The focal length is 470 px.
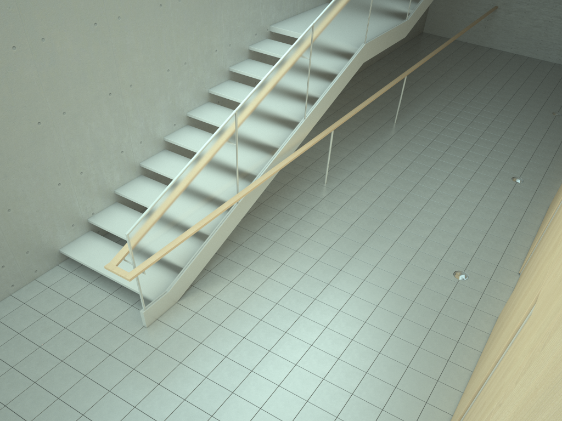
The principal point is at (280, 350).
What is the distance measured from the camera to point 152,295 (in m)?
4.85

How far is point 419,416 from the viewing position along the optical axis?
4430mm

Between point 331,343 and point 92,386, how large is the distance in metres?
2.43

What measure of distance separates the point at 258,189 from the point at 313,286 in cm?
139

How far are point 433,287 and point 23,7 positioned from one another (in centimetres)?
491

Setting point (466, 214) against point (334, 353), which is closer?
point (334, 353)

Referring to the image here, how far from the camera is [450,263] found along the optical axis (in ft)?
19.7

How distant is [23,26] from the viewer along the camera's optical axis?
4103 mm

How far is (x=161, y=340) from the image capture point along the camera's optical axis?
4875 mm

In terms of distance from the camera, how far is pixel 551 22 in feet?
36.1

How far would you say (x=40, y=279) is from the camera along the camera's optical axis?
538 cm

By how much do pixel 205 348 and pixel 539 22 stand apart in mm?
12196

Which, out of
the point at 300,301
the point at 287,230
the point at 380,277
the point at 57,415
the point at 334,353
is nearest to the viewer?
the point at 57,415

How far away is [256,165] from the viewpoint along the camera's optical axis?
5451 mm

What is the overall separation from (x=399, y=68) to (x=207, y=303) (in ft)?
28.5

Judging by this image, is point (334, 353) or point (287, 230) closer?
point (334, 353)

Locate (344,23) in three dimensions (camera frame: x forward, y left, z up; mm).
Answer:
(5752, -789, 4027)

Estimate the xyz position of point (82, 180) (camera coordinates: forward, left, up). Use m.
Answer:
(5.34, 2.27, 1.95)

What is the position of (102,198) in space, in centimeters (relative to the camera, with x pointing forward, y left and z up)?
(570, 218, 186)

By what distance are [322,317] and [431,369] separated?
1.29m

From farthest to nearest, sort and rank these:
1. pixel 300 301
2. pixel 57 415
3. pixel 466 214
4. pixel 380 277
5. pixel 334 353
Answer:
pixel 466 214 → pixel 380 277 → pixel 300 301 → pixel 334 353 → pixel 57 415

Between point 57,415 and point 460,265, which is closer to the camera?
point 57,415

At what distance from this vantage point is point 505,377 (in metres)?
2.43
